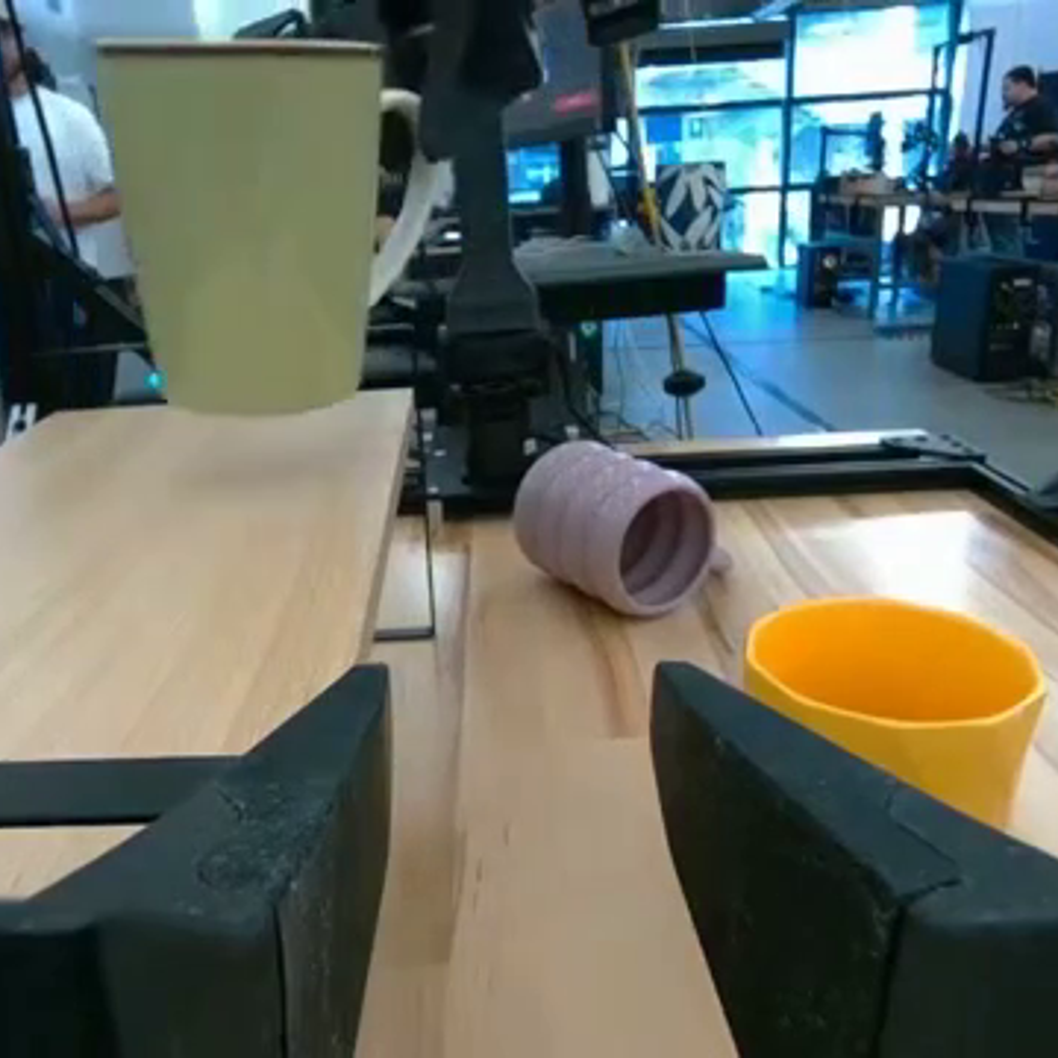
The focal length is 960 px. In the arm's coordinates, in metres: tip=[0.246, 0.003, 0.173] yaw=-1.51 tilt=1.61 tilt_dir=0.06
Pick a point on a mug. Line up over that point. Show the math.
Mug: at (245, 218)
Spot straight below the gripper: (542, 1008)
Gap right in the picture ≈ -0.069 m
Gap up in the picture ≈ 0.207 m
Picture right, in the arm's axes = (cos(yaw), sin(yaw)) = (cos(-1.51), sin(-1.51)) = (0.061, -0.998)
Picture up, in the arm's axes = (-sin(yaw), cos(yaw)) = (0.998, 0.061)
Move = gap right × picture right + gap up × picture up = -0.069 × (0.061, -0.998) + 0.207 × (0.998, 0.061) = (0.202, 0.081) m
Target = tip + move = (0.246, 0.003) + (0.202, 0.081) = (0.448, 0.084) m
Length of the move = √(0.202² + 0.081²) = 0.218 m
Lined up already (within 0.02 m)? 0.218 ≥ 0.02, so no
